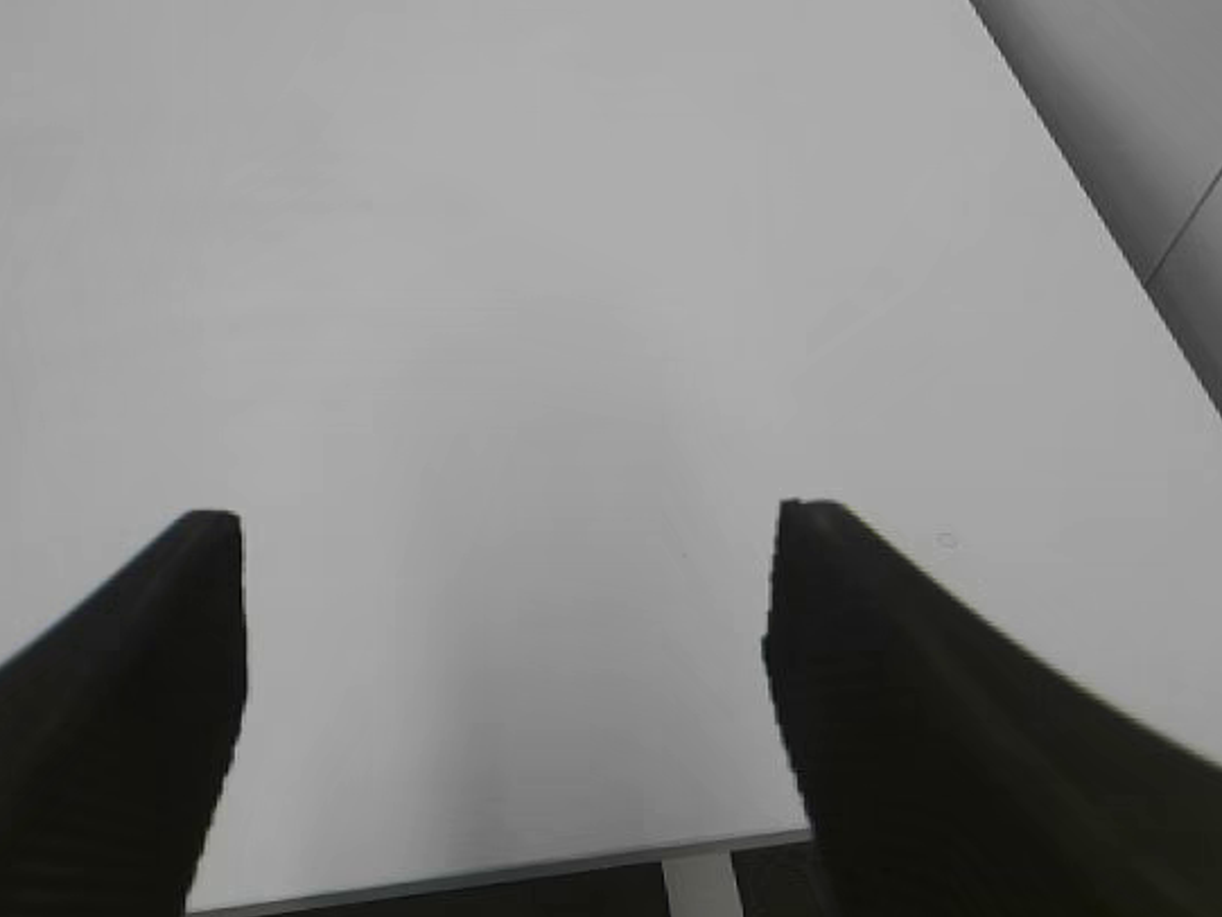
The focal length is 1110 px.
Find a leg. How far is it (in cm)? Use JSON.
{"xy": [703, 900], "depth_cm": 33.7}
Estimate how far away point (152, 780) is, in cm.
9.4
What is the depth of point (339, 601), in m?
0.364
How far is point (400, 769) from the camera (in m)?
0.334
